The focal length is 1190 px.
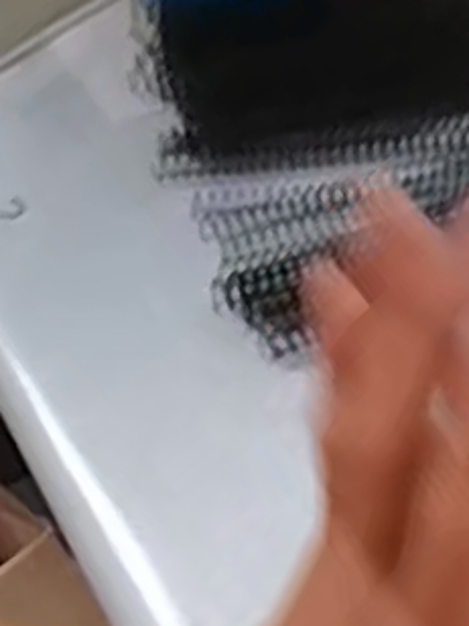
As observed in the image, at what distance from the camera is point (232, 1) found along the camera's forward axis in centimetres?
61.1

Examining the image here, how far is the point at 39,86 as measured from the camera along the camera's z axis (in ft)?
2.070

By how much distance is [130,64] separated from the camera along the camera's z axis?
0.622 meters

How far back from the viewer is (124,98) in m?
0.603
